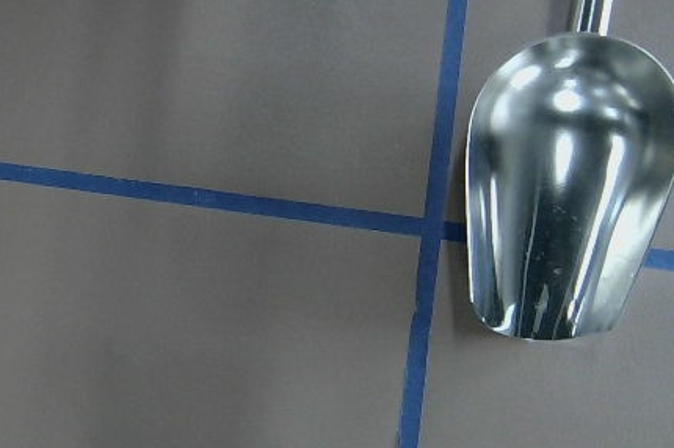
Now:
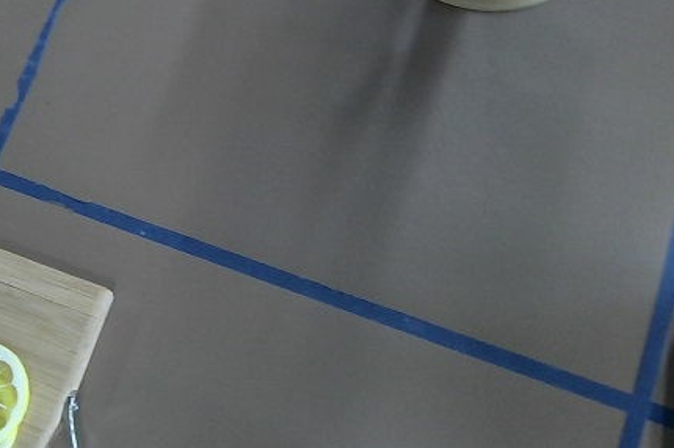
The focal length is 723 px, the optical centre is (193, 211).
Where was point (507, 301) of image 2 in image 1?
[291, 153]
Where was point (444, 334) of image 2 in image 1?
[234, 199]
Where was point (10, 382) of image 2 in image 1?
out of view
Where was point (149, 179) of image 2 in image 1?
out of view
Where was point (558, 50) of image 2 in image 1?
out of view
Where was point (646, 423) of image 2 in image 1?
[441, 243]
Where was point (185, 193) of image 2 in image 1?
out of view
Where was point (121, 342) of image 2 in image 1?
out of view
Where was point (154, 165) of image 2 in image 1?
out of view
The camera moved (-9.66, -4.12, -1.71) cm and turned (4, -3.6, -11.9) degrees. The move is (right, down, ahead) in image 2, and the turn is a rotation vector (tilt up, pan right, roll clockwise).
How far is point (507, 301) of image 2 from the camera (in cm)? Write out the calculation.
In image 1: (291, 153)
Lens distortion: small
With the camera's turn undone = (291, 153) rotated by (-4, 3.6, 11.9) degrees = (342, 229)
Parallax in x = 342 - 507 = -165 px
Pixels from centre = 342 - 193 = 149 px
Depth = (focal length * move right - pixels from centre * move ahead) / parallax = (723 * (-9.66) - 149 * (-1.71)) / (-165) = (-6984.18 - (-254.79)) / (-165) = -6729.39 / (-165) = 40.8 cm
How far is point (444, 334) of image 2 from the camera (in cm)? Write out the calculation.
In image 1: (234, 199)
Lens distortion: small
With the camera's turn undone = (234, 199) rotated by (-4, 3.6, 11.9) degrees = (276, 263)
Parallax in x = 276 - 444 = -168 px
Pixels from centre = 276 - 193 = 83 px
Depth = (focal length * move right - pixels from centre * move ahead) / parallax = (723 * (-9.66) - 83 * (-1.71)) / (-168) = (-6984.18 - (-141.93)) / (-168) = -6842.25 / (-168) = 40.7 cm
